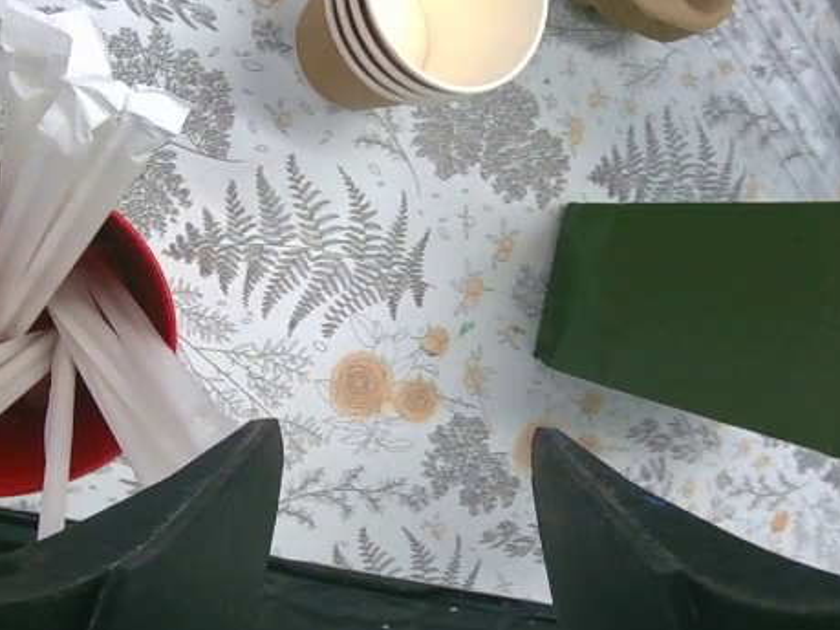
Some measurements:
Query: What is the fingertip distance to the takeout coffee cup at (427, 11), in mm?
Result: 301 millimetres
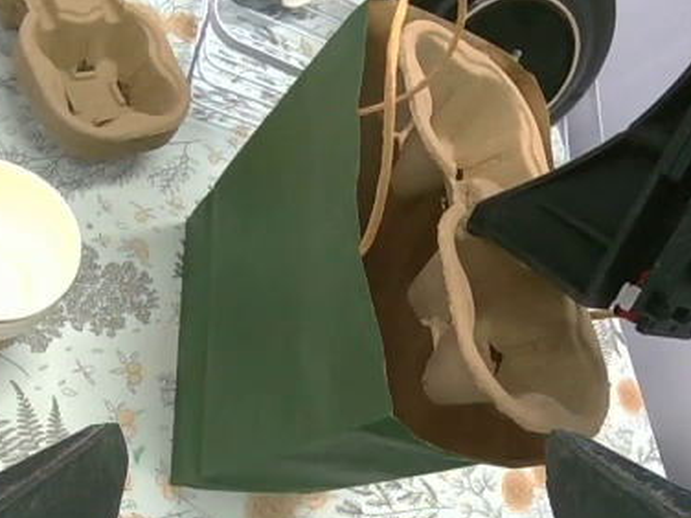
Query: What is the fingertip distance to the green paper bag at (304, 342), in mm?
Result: 214 millimetres
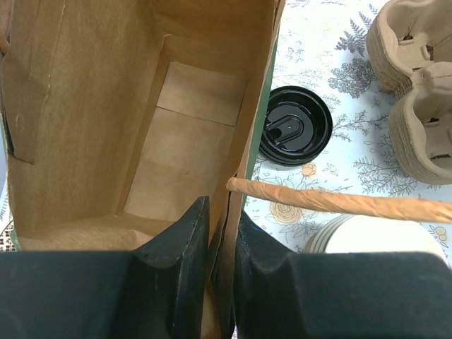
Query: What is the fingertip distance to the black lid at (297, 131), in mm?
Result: 214 millimetres
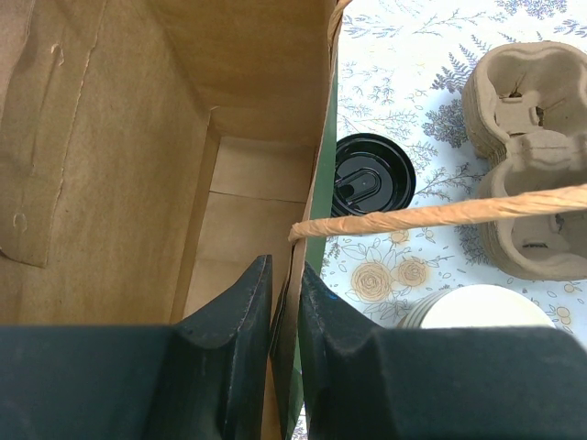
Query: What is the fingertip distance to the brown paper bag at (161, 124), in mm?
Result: 166 millimetres
